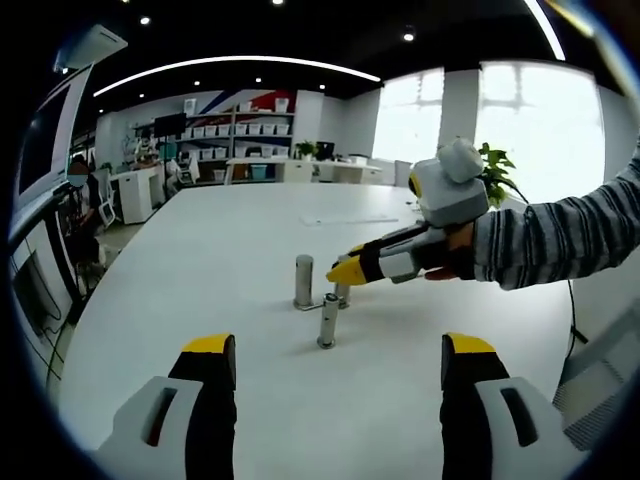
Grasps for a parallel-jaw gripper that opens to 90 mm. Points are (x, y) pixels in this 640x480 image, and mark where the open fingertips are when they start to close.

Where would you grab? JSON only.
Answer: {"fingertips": [[293, 273], [315, 290]]}

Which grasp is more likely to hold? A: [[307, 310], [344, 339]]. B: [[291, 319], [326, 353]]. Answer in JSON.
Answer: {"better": "A", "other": "misses"}

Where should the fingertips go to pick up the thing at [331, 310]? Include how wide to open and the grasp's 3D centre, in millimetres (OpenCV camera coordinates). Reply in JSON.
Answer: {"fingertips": [[314, 315], [343, 328]], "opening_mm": 31, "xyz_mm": [-4, 71, 188]}

